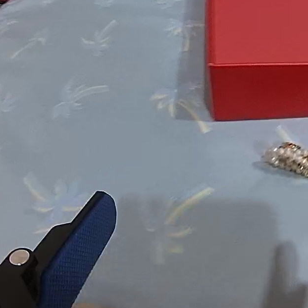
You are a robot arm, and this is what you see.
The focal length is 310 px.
real distance the spot at (143, 63) to the blue sheet near (14, 126) (centimeters)	12.4
distance camera to the spot at (28, 51) (centimeters)	30.2
the blue sheet near (14, 126) distance from lens (centimeters)	23.7
camera-to-spot at (138, 50) distance (centimeters)	26.6
the spot at (45, 88) depth estimate (centimeters)	25.8
